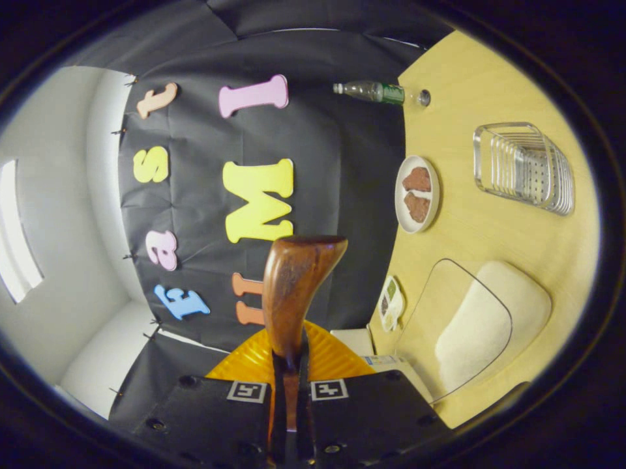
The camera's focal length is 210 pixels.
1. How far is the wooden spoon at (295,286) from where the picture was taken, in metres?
Around 0.081 metres.
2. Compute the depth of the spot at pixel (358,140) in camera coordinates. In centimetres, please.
The depth is 65.4 centimetres.
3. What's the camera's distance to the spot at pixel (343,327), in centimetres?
The depth is 89.0 centimetres.
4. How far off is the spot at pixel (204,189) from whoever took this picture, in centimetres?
About 78.9 centimetres from the camera.
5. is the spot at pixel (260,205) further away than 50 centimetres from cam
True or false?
True.
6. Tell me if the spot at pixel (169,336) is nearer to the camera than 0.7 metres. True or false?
False.
